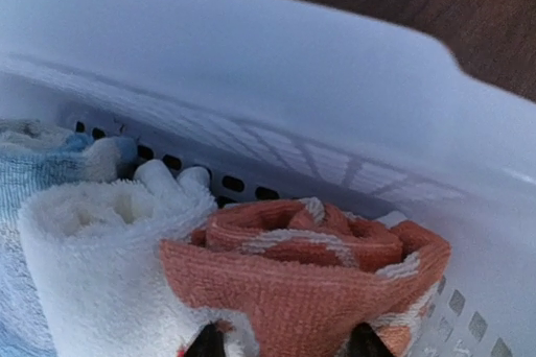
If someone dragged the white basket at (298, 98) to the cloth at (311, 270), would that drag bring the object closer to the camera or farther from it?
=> farther
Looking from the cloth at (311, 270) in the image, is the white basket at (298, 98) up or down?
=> up
